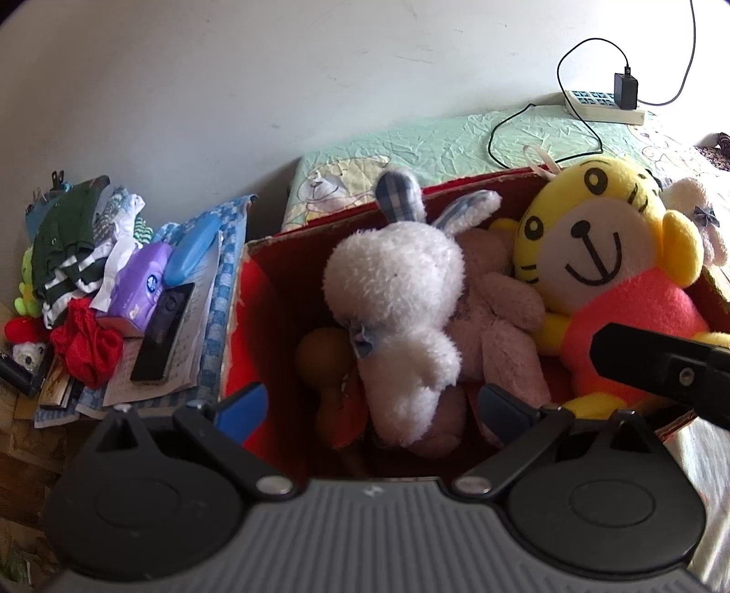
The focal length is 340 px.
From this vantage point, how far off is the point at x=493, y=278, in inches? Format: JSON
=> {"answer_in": 7.9}
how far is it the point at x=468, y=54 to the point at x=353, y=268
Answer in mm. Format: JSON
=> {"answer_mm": 551}
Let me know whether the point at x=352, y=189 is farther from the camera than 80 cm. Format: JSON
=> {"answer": false}
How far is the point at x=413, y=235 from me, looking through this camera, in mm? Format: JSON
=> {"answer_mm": 176}
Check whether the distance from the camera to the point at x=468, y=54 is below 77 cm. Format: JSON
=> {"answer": true}
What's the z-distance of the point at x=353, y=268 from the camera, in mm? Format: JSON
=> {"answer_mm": 171}
